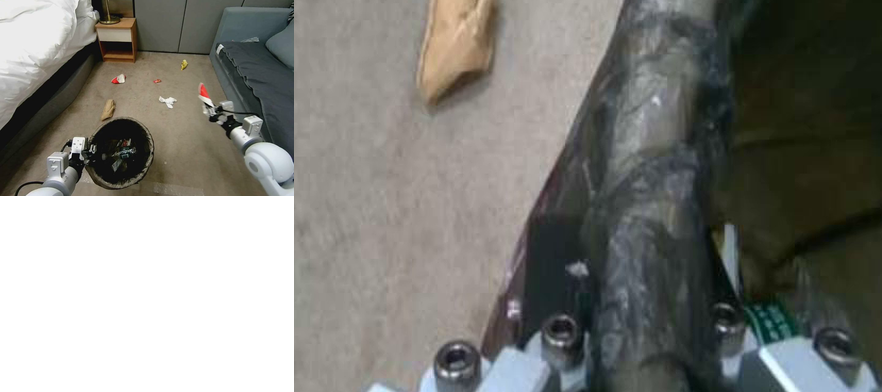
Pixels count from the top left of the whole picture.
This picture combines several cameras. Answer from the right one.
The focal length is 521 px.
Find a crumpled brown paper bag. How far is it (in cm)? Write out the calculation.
Position in the image: (461, 13)
Endpoints: (429, 8), (495, 20)
Apparent size = sqrt((495 - 429)**2 + (20 - 8)**2) = 67 px
True size ~ 7.6 cm
Distance = focal length * true size / apparent size = 521 * 7.6 / 67 = 59.1 cm
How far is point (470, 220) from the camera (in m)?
0.52
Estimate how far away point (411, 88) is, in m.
0.59
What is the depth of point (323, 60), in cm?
60.8
